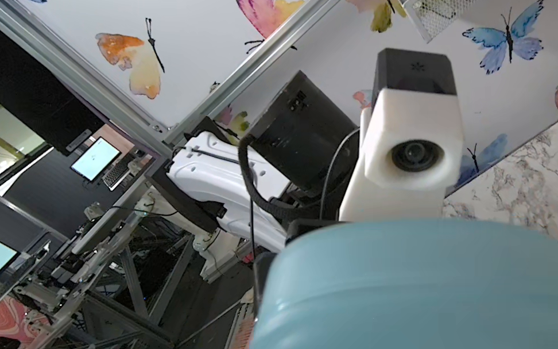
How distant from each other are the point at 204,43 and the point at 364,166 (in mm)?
610

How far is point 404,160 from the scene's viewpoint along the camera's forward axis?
0.115 m

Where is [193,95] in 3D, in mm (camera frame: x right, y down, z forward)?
(-137, -128, 728)

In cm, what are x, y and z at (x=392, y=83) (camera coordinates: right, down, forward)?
(3.6, -2.7, 11.6)

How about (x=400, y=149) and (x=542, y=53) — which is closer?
(x=400, y=149)

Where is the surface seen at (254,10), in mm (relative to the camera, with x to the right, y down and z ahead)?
(-33, -247, 645)

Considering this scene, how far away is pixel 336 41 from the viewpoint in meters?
0.645

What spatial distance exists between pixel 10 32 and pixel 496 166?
0.790 metres

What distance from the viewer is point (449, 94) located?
0.365 feet

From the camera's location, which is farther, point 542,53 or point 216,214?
point 542,53

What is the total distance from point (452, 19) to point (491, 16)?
216mm

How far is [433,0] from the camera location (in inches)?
16.36

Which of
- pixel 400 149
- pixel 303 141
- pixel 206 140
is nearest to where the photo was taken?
pixel 400 149

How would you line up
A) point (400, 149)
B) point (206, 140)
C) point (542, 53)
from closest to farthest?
point (400, 149) → point (206, 140) → point (542, 53)

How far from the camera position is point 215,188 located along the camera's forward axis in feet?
1.230

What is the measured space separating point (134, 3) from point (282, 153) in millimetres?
554

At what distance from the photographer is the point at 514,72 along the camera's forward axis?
602 mm

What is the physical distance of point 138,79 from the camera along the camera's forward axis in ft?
2.389

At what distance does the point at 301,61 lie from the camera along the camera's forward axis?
673mm

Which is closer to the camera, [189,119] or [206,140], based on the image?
[206,140]

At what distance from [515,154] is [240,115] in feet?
1.624

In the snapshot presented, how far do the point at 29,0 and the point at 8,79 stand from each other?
0.162 meters

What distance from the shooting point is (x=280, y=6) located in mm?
634
